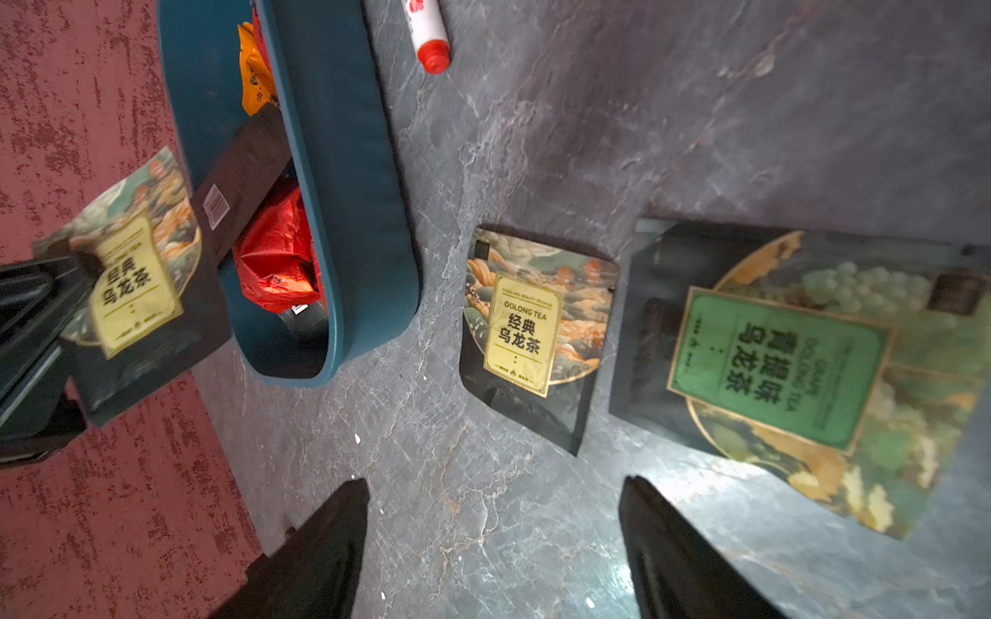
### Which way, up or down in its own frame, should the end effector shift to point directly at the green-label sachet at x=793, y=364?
up

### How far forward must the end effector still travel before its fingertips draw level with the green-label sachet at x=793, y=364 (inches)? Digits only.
1.1

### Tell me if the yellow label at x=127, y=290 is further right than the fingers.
No.

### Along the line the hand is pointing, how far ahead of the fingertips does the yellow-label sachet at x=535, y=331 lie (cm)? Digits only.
8.2

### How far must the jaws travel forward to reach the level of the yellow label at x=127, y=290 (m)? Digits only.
0.070

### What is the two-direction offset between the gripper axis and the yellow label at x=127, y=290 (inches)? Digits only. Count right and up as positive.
-6.1, 1.0

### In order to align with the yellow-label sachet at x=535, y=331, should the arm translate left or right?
right

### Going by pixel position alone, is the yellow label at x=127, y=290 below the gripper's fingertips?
No.

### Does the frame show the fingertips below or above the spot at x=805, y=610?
Above.

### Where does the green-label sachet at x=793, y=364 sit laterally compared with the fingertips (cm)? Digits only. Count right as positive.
9.4

